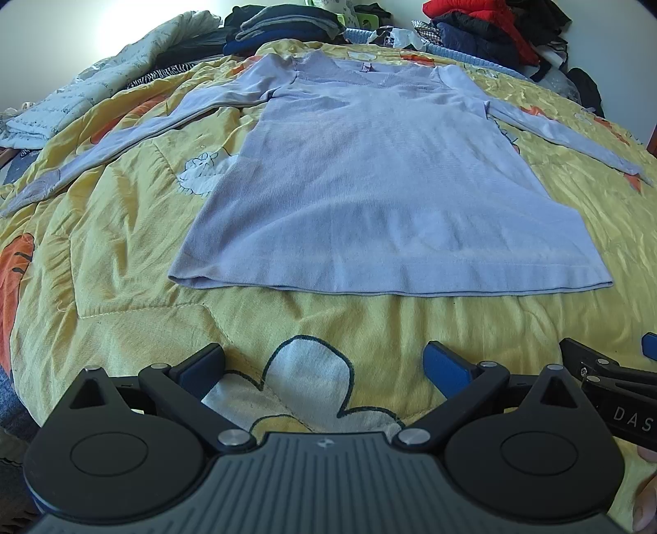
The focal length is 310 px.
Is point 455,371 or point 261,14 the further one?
point 261,14

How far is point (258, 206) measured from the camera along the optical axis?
0.199 metres

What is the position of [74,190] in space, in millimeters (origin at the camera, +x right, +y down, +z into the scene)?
(-253, -85, 227)

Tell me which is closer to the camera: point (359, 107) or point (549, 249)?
point (549, 249)

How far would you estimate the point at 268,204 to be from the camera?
0.660 feet

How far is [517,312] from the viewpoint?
157mm

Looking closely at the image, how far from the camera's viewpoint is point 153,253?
0.186 meters

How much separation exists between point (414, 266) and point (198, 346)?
0.126m

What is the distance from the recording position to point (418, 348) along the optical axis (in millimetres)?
148

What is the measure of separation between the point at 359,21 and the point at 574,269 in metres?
2.514

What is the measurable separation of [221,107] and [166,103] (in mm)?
168

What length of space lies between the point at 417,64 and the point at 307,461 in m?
0.685

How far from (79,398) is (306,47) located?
77.0 cm

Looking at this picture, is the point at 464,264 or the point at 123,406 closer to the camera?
the point at 123,406

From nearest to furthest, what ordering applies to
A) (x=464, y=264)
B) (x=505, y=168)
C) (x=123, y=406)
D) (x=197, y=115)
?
(x=123, y=406) < (x=464, y=264) < (x=505, y=168) < (x=197, y=115)

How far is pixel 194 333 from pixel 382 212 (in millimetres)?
138

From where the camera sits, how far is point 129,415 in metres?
0.059

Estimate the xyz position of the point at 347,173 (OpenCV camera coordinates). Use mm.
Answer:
(17, -79, 230)

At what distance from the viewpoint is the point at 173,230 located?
0.657ft

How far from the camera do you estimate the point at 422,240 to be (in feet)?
0.616

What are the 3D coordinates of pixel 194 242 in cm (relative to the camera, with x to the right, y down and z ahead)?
(-8.0, -2.0, 17.7)

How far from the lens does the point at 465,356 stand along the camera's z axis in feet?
0.471

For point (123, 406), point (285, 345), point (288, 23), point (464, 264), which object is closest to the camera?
point (123, 406)
